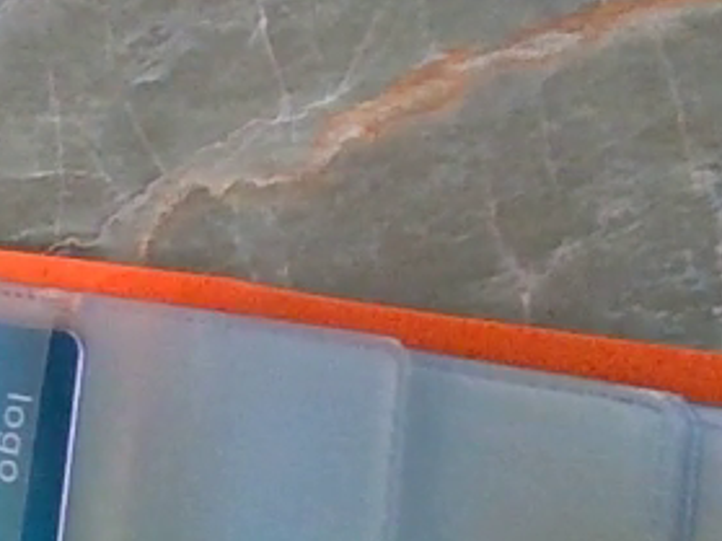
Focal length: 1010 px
estimated 3D distance, the spot at pixel (x=487, y=537) to the spot at pixel (x=109, y=32) (cm) = 8.1
the spot at pixel (x=192, y=76) camera distance (cm) = 13.0
true distance the spot at pixel (x=500, y=493) to the spot at pixel (x=446, y=348) (cm) = 1.7
camera-nearest of the spot at pixel (x=531, y=485) and the spot at pixel (x=109, y=32) = spot at pixel (x=531, y=485)
line length the spot at pixel (x=138, y=531) to the spot at pixel (x=531, y=485) (cm) = 4.9
range to the spot at pixel (x=487, y=537) (cm) = 11.1
